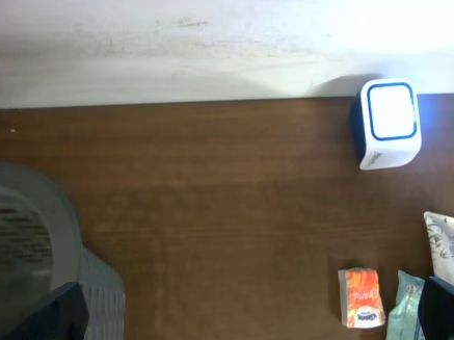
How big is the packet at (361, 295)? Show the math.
Real size ≈ 7.8 cm
Edges: (359, 269), (364, 328)
Size in the image = √((364 - 359)² + (328 - 269)²) = 59 px
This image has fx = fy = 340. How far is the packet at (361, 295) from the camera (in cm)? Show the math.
Depth = focal length · real size / size in the image = 340 · 7.8 / 59 = 44.9 cm
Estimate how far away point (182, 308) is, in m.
0.47
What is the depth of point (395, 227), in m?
0.53
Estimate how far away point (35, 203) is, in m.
0.23
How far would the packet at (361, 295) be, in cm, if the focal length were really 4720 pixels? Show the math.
Depth = focal length · real size / size in the image = 4720 · 7.8 / 59 = 624.0 cm
